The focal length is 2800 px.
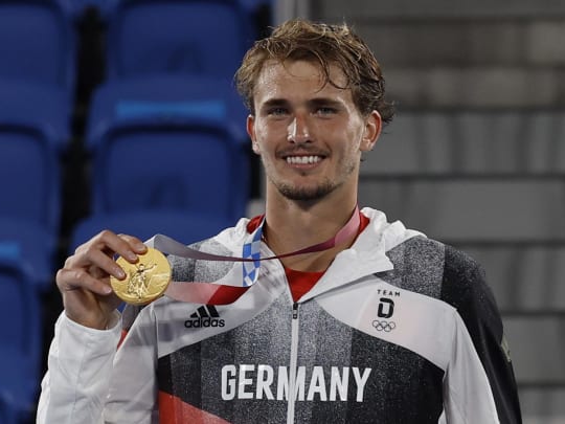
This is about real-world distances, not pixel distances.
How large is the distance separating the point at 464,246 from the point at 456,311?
4.53m

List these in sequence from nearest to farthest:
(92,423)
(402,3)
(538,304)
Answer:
(92,423)
(538,304)
(402,3)

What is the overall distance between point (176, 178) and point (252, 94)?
456 centimetres

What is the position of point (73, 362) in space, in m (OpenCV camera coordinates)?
(-0.34, 0.24, 4.55)

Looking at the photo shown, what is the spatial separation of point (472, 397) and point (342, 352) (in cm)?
24

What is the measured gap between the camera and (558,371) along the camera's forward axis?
889 cm

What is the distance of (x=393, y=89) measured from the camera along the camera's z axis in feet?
33.5

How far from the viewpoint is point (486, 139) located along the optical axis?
9.86m

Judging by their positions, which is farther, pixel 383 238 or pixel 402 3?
pixel 402 3

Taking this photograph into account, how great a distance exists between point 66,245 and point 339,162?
5015 millimetres

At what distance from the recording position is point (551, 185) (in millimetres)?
9473

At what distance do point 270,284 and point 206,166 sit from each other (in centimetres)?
442

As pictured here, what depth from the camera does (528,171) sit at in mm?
9755

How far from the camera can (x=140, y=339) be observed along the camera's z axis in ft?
16.0

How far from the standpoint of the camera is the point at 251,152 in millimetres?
9836

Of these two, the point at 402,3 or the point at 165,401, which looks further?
the point at 402,3

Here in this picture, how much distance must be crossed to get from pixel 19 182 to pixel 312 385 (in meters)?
4.98

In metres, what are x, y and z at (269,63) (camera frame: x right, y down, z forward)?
(-0.02, -0.25, 4.75)

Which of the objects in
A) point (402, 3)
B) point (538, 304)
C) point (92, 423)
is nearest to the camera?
point (92, 423)

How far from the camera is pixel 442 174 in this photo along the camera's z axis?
31.8 feet

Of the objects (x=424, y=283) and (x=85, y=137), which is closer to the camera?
(x=424, y=283)

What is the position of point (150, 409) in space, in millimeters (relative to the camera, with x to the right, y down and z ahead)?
(-229, 342, 4849)

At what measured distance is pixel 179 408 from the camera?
189 inches
